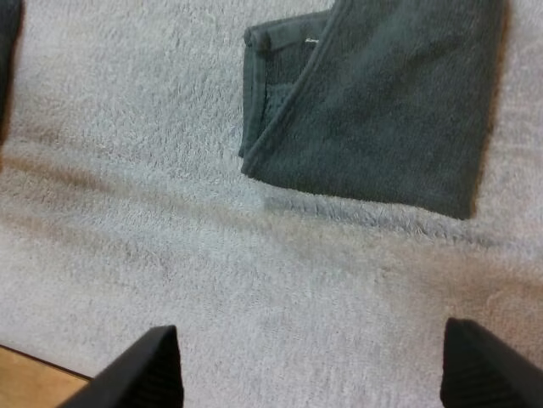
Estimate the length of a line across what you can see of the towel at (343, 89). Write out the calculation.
Real size ≈ 16.6 cm
Opposite edges: (243, 75), (489, 110)
Size in pixels = √((489 - 243)² + (110 - 75)²) = 248 px
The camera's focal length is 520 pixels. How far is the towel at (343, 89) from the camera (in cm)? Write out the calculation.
Depth = focal length · real size / size in pixels = 520 · 16.6 / 248 = 34.8 cm
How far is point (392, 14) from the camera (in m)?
0.329
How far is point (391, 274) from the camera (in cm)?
31.8
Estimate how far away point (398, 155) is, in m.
0.320
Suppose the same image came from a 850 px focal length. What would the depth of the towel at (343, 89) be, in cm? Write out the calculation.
Depth = focal length · real size / size in pixels = 850 · 16.6 / 248 = 56.9 cm
